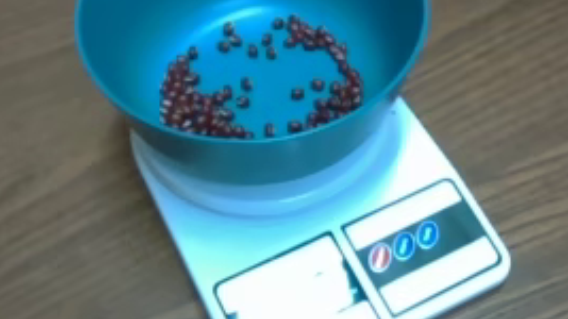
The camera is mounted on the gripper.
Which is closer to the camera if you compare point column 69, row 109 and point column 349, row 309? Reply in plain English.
Point column 349, row 309 is closest.
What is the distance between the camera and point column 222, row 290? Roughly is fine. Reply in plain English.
Depth: 34 cm.
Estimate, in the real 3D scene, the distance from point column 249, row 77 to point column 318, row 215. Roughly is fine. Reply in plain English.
It comes to 9 cm.
